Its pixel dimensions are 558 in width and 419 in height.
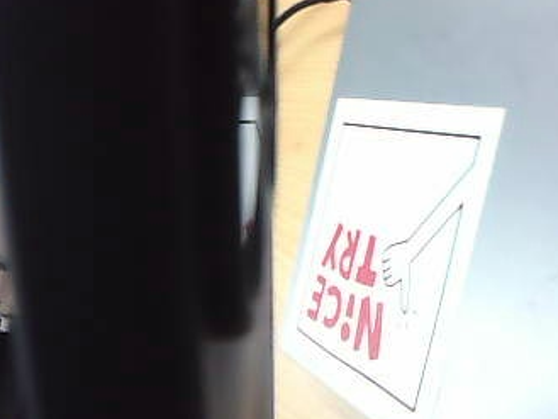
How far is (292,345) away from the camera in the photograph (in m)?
0.28

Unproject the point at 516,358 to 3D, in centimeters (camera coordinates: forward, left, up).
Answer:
(18.0, -5.6, -3.5)

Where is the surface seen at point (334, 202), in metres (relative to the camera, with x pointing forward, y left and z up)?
(0.269, -0.020, 0.002)

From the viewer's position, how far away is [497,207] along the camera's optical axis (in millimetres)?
194

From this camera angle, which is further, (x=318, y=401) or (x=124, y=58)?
(x=318, y=401)

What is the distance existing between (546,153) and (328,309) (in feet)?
0.34

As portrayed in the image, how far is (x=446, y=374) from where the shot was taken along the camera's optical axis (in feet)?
0.66

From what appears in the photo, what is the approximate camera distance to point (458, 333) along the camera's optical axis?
7.85 inches

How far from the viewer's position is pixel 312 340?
0.876ft

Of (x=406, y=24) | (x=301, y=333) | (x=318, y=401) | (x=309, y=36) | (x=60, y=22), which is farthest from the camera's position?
(x=309, y=36)

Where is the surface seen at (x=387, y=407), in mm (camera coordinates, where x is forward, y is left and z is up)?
(222, -31, -57)

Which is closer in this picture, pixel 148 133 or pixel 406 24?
pixel 148 133

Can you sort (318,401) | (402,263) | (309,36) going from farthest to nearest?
1. (309,36)
2. (318,401)
3. (402,263)

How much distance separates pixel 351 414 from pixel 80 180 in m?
0.24

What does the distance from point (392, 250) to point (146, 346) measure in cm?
18.3

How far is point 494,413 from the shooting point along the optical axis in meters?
0.18

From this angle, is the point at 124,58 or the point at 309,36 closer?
the point at 124,58

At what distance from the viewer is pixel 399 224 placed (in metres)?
0.23

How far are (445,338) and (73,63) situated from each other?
17.0 cm

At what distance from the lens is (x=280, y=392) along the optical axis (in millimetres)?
327

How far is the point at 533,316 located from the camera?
177 millimetres

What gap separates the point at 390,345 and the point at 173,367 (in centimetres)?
17.6

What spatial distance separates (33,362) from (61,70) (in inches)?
0.83
